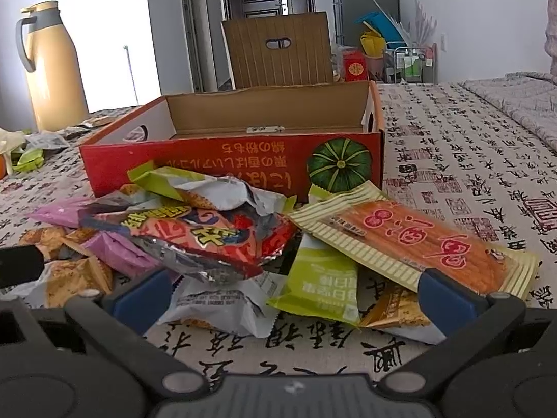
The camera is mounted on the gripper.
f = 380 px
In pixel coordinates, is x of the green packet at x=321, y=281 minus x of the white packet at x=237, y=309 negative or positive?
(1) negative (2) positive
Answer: (2) positive
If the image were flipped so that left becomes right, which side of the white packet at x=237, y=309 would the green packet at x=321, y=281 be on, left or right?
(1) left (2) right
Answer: (1) left
